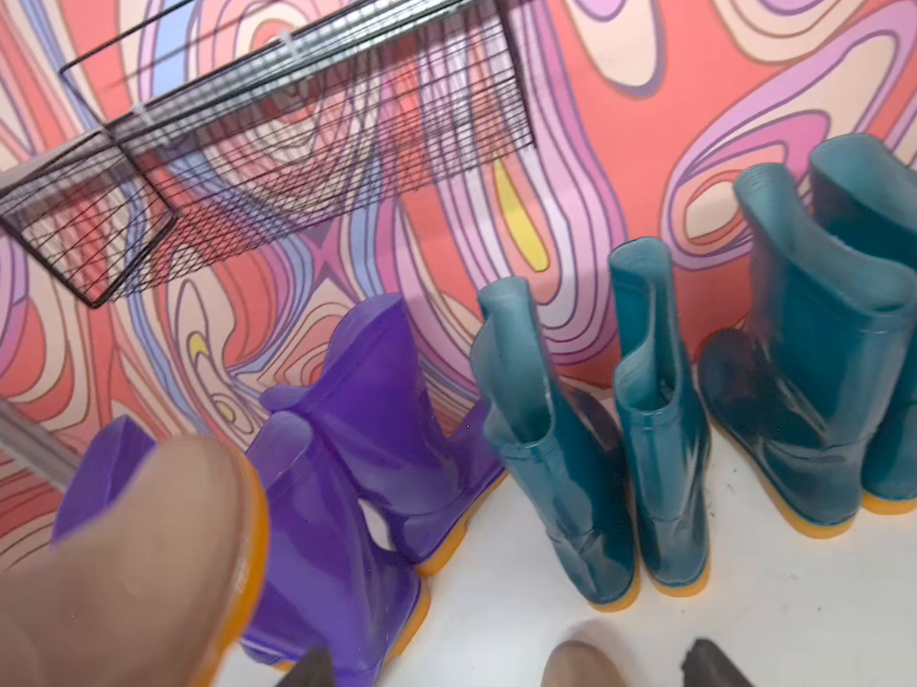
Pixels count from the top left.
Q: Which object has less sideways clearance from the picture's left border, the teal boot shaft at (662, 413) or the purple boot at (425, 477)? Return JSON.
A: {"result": "the purple boot"}
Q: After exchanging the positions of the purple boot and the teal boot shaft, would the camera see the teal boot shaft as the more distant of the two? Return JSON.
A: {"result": "yes"}
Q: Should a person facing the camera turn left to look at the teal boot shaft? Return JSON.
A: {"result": "yes"}
